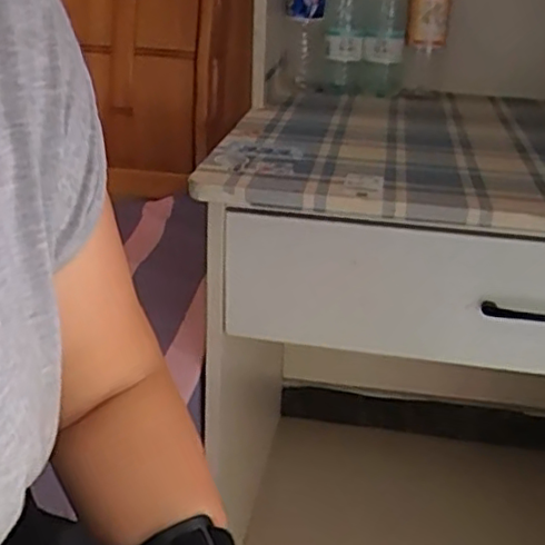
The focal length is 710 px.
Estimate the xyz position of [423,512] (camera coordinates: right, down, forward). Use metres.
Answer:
(0.292, 0.464, 1.389)

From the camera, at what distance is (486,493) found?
4.719 feet

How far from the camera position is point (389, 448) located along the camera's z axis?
4.960 ft

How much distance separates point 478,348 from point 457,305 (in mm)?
55

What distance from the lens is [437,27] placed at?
1.062m

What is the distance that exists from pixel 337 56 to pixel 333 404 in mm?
765

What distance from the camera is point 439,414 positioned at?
1.505 m

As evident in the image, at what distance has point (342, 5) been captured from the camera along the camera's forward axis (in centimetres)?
104.5

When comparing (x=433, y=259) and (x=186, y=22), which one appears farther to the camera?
(x=186, y=22)

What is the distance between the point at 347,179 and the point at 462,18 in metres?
0.826

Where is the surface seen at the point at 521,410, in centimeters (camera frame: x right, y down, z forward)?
(50.1, 27.9, 143.7)

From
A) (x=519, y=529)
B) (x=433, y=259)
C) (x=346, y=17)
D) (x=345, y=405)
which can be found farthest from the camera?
(x=345, y=405)

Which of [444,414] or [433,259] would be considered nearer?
[433,259]

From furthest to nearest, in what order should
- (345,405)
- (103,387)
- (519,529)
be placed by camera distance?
(345,405) → (519,529) → (103,387)

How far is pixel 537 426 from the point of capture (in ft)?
4.711

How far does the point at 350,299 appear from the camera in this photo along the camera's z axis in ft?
2.448

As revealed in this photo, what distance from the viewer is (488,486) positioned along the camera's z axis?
1.451 metres

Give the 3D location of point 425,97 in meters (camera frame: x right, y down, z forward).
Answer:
(0.236, -0.270, 1.081)

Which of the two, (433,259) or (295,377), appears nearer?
(433,259)

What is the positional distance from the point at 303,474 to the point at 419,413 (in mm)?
277

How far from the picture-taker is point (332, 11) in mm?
1048

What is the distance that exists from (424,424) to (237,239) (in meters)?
0.905

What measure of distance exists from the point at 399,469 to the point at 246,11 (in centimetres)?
94.2
